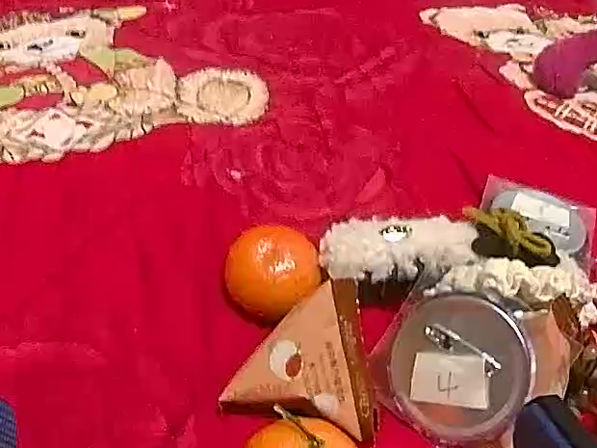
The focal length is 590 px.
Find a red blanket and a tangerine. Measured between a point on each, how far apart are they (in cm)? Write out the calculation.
Red blanket: at (13, 205), depth: about 27.2 cm
Tangerine: at (271, 262), depth: about 22.7 cm
Difference in the image plane: about 12.8 cm
Depth difference = 27.2 - 22.7 = 4.5 cm
Distance = sqrt(difference in the image plane^2 + depth difference^2) = sqrt(12.8^2 + 4.5^2) = 13.6 cm
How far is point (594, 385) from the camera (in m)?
0.199
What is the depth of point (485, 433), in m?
0.185
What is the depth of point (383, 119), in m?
0.377
